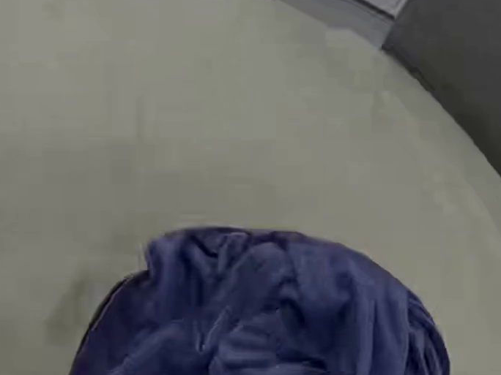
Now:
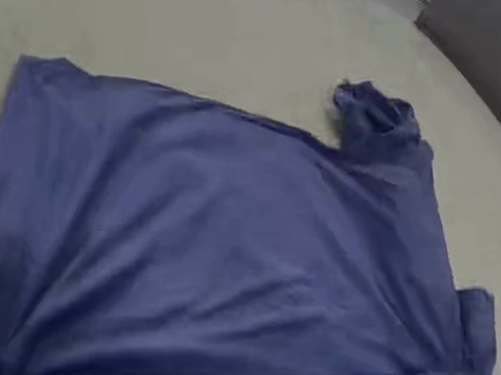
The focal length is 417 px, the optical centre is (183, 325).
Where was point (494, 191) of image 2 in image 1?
[474, 228]
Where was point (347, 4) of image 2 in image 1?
[304, 32]
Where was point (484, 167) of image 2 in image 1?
[461, 201]
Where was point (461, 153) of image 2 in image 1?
[433, 189]
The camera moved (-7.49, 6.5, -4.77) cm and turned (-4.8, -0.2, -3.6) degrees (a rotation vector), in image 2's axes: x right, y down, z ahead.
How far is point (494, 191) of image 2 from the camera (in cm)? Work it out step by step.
Same point in image 1: (474, 228)
Lens distortion: too large to triangulate
Depth ≈ 56.9 cm
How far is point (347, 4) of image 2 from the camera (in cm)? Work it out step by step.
Same point in image 1: (304, 32)
Lens distortion: too large to triangulate
Depth ≈ 76.7 cm
